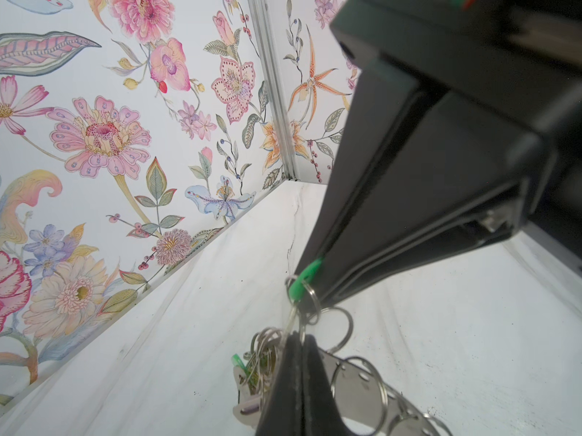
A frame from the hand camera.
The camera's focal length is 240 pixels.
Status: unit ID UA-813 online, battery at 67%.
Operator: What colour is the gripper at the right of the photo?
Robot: The gripper is black.
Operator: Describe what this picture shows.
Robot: A dark gripper is over a pale flat surface with thin looping wire-like pieces and small bright green parts near its tip, and behind it are white panels decorated with colourful flowers and leaves.
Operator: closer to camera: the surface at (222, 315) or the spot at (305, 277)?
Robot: The spot at (305, 277) sits closer.
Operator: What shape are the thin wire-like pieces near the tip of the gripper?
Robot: They are curved into loops.
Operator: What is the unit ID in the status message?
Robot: The unit ID is UA-813.
